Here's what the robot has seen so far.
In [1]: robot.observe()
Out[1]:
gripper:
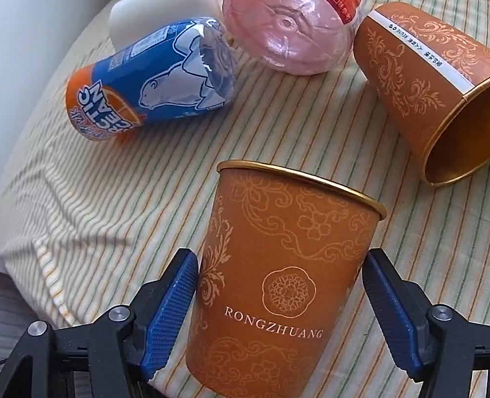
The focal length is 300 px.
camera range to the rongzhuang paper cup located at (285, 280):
0.090 m
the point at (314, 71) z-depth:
0.175 m
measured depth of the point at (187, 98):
0.169 m
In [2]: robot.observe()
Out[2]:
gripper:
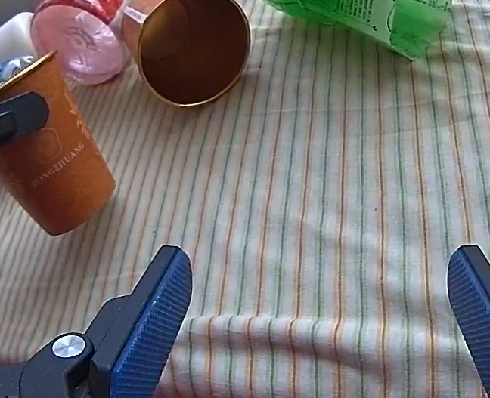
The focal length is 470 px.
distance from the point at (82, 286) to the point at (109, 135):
0.112 m
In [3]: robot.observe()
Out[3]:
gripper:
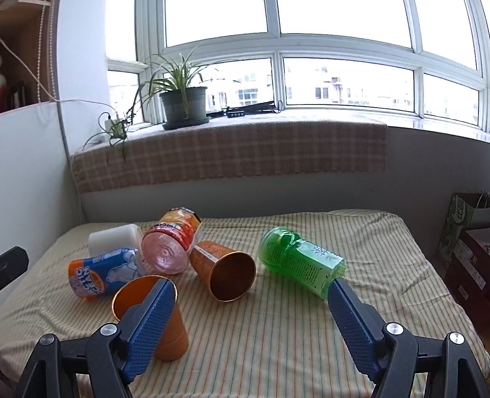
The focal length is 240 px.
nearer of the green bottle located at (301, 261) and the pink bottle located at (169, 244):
The green bottle
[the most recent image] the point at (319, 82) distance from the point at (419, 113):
0.662 m
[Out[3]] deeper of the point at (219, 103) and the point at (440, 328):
The point at (219, 103)
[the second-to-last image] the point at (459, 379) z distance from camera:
0.146 m
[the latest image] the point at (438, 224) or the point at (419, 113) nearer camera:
The point at (438, 224)
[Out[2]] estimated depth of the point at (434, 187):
0.190 m
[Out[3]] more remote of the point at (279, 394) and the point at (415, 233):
The point at (415, 233)
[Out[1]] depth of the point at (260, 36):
0.169 m
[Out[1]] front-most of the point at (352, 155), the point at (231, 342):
The point at (231, 342)
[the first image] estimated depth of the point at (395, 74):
0.112 m
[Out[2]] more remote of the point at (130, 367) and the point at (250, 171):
The point at (250, 171)
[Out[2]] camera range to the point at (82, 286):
0.250 m
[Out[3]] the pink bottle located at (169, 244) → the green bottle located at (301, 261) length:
0.189 m
